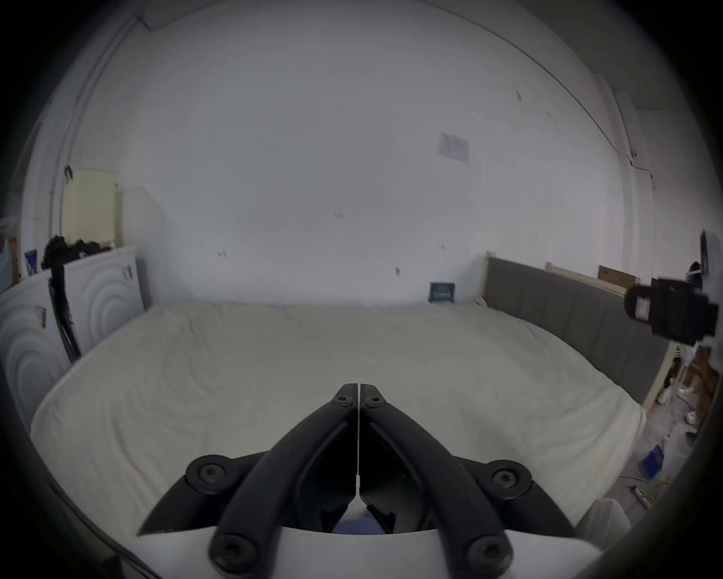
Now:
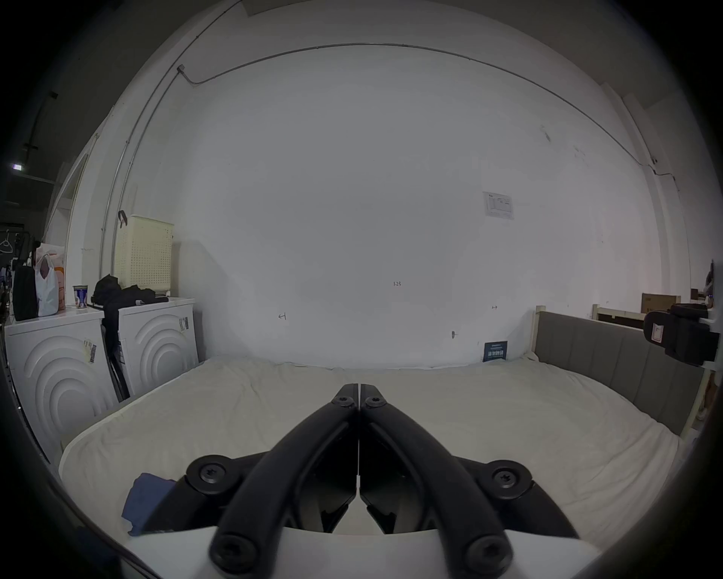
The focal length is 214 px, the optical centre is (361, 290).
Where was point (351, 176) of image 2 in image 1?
[299, 109]
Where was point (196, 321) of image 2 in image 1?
[140, 269]
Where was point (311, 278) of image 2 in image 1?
[251, 211]
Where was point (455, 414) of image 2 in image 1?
[392, 347]
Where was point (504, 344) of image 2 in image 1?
[451, 286]
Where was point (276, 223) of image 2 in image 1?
[217, 157]
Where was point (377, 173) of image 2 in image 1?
[327, 106]
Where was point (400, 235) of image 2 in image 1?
[344, 167]
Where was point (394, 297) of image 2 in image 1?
[335, 230]
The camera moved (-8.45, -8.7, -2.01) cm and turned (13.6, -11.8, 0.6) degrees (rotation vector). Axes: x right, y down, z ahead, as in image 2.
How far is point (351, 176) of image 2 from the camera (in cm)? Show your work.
Same point in image 1: (299, 109)
Lens distortion: too large to triangulate
Depth by eye ≈ 113.1 cm
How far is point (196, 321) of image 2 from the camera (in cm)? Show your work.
Same point in image 1: (140, 269)
Lens distortion: too large to triangulate
Depth by eye ≈ 120.0 cm
